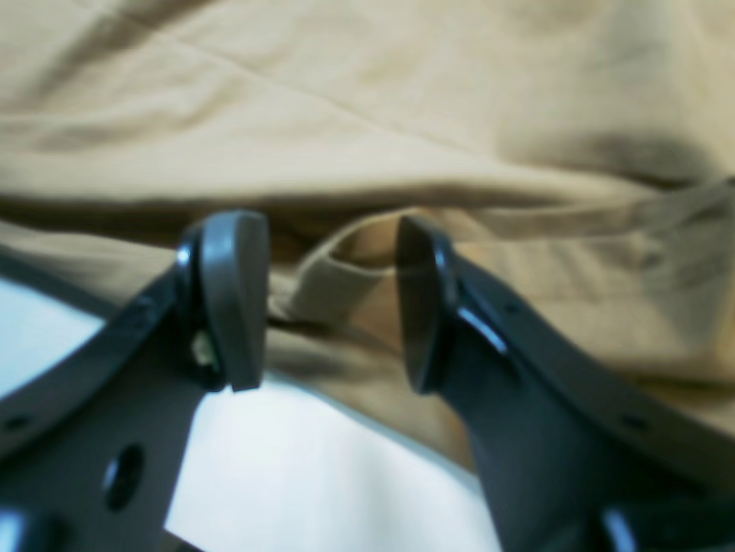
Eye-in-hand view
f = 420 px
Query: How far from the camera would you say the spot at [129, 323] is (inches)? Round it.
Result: 3 inches, roughly.
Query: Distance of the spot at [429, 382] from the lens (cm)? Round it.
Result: It's 10 centimeters away.
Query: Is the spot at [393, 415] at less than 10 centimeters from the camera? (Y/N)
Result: N
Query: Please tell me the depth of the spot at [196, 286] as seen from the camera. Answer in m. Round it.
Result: I'd say 0.08 meters.
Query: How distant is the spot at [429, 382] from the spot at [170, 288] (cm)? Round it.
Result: Around 6 centimeters, point to point.
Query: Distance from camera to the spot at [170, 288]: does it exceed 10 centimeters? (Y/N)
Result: N
